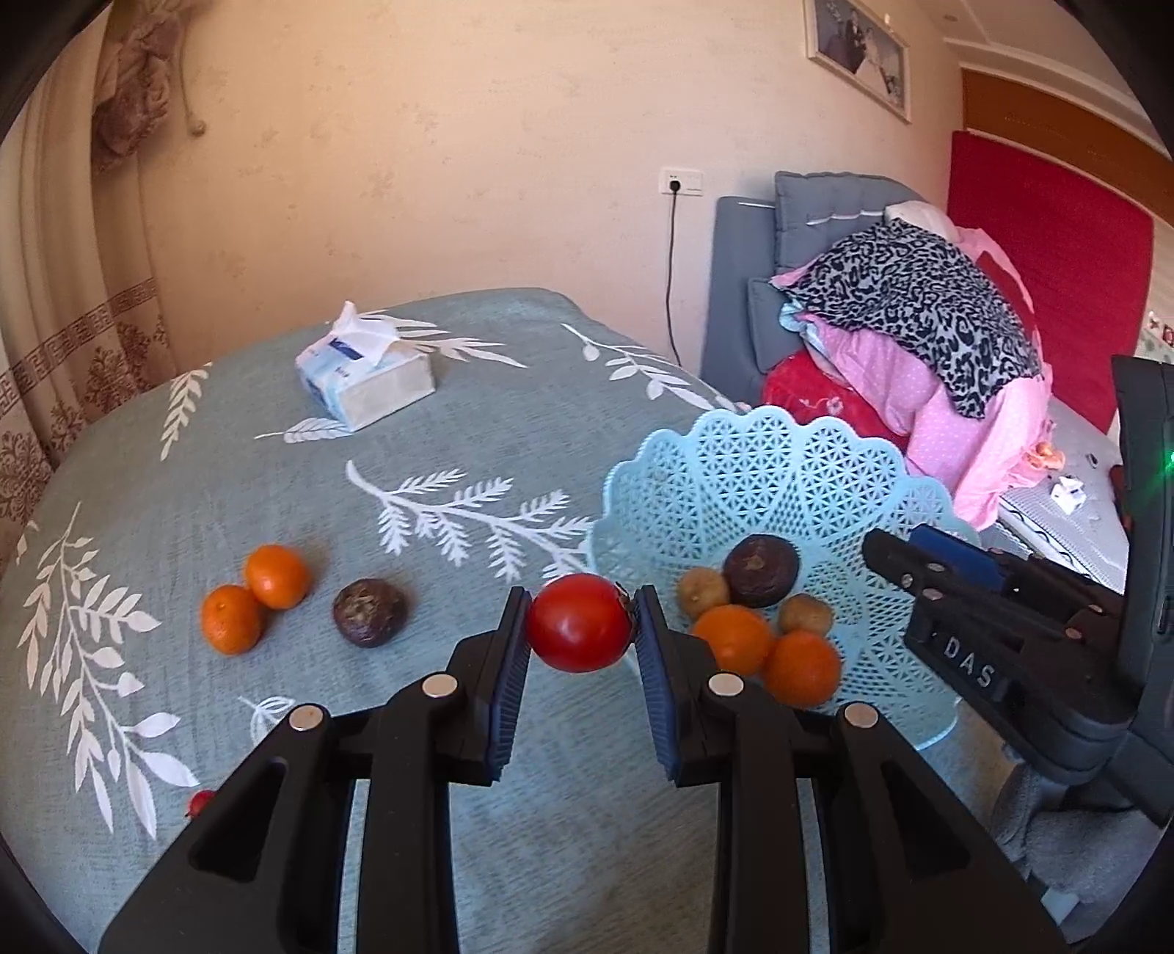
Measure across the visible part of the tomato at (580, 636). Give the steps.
True size ≈ 2.6 cm
Edges: (580, 573), (580, 673)
Apparent size = 673 - 573 = 100 px
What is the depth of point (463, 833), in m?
0.138
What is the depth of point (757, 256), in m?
1.344
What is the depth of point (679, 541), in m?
0.251
